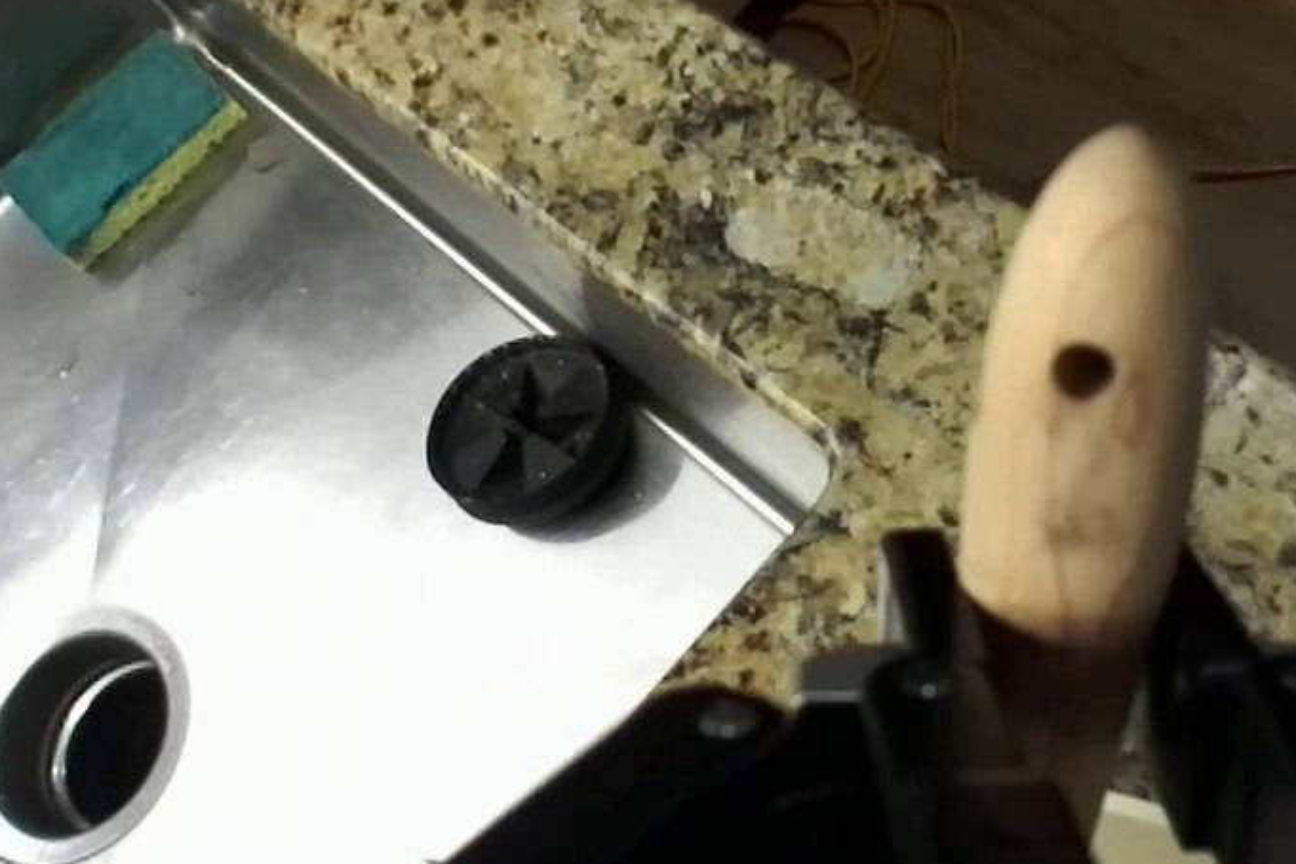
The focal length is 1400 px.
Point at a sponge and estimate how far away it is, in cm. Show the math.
Location: (147, 122)
Edge pixels: (39, 225), (200, 69)
Size in pixels = sqrt((200 - 39)**2 + (225 - 69)**2) = 224 px
Actual size ~ 10.9 cm
Depth = focal length * actual size / size in pixels = 1400 * 10.9 / 224 = 68.1 cm
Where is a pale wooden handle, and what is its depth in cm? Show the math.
Location: (1095, 370)
Edge pixels: (1035, 731), (1137, 131)
Size in pixels = sqrt((1137 - 1035)**2 + (731 - 131)**2) = 609 px
Actual size ~ 6.4 cm
Depth = focal length * actual size / size in pixels = 1400 * 6.4 / 609 = 14.7 cm
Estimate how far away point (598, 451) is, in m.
0.559
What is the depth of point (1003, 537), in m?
0.146
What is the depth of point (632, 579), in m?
0.566
